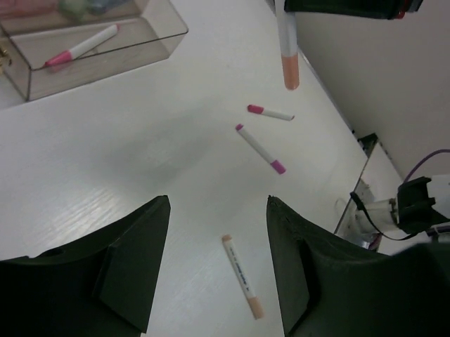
Query: Would you say the thin white pink-capped pen located at (75, 52) is left or right of the gripper?
Result: left
Query: How far in front of the end effector tip, along its axis, is the thin white pink-capped pen located at (75, 52)?
Result: 9.9 inches
Query: how far left-right is the white pink-capped marker located at (275, 164) relative to the hand
Result: 3.8 inches right
Query: With 20 inches more along my pointing direction, would I still be short of the white pink-capped marker located at (275, 164)?
Result: no
